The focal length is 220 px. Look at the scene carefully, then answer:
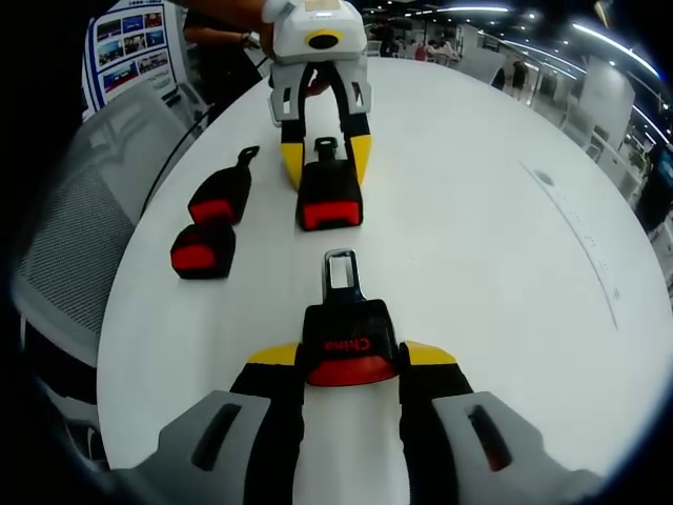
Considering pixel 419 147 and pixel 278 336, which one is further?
pixel 419 147

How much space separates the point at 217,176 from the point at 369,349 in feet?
0.71

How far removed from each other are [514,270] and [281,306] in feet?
0.62

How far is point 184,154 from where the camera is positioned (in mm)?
325

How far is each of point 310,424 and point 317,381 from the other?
0.04 meters

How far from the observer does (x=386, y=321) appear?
111 millimetres

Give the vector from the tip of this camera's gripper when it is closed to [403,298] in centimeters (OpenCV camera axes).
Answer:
(3.7, -2.9, 1.9)

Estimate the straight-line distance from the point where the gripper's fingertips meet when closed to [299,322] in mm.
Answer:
38

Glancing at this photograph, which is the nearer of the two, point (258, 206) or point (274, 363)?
point (274, 363)

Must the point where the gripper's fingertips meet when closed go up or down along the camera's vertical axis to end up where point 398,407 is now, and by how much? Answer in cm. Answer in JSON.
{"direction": "down", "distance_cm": 2.9}

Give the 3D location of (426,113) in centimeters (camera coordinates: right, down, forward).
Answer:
(16.3, -26.8, 35.6)

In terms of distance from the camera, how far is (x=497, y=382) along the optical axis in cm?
10.1

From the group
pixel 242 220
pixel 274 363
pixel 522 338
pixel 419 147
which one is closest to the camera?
pixel 274 363

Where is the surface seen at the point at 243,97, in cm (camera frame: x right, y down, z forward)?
(-32.5, -49.6, 54.6)

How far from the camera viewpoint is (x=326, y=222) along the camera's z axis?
17.4 centimetres

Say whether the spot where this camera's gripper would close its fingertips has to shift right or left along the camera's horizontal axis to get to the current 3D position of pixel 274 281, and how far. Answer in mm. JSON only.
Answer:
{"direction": "left", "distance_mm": 54}

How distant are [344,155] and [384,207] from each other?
103mm

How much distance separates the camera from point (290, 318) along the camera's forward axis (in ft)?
0.46

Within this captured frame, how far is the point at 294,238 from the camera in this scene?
0.18m

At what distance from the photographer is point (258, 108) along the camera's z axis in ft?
1.39

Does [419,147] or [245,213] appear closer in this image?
[245,213]

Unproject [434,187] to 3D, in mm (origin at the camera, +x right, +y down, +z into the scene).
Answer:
(95, -64, 212)

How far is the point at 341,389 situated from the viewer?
0.11m

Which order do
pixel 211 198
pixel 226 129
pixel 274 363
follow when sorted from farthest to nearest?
pixel 226 129, pixel 211 198, pixel 274 363

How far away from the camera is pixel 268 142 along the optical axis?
0.961 ft

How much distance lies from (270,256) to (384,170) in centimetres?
14.9

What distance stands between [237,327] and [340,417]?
9.0 centimetres
